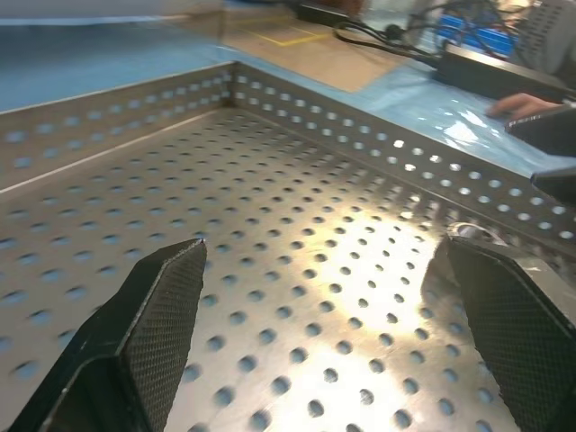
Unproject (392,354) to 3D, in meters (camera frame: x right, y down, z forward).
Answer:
(0.045, 0.058, 0.151)

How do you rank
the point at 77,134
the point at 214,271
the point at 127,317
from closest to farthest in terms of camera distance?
1. the point at 127,317
2. the point at 214,271
3. the point at 77,134

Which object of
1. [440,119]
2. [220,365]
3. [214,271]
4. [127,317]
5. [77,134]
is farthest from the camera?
[440,119]

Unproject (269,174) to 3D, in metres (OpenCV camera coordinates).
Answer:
(-0.013, -0.031, 0.243)

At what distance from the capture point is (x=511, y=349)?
0.236ft

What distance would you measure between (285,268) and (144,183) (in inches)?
3.90

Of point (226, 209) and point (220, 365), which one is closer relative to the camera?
point (220, 365)

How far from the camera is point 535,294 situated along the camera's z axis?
66 mm

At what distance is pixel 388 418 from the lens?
12.9cm

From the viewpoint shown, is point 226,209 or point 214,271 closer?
point 214,271

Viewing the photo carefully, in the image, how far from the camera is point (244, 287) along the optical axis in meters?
0.162

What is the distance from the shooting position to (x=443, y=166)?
0.861 feet

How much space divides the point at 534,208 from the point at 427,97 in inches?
11.99

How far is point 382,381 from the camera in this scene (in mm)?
141

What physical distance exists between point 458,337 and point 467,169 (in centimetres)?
14.0

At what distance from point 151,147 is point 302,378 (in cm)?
17.9

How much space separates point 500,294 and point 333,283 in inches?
4.11

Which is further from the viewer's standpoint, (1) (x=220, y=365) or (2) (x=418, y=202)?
(2) (x=418, y=202)

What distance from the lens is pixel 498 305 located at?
0.251ft

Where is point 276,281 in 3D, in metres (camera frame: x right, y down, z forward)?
(-0.005, 0.030, 0.170)

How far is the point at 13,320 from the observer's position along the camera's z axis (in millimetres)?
127

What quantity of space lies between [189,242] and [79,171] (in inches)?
5.69

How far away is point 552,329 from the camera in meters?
0.062
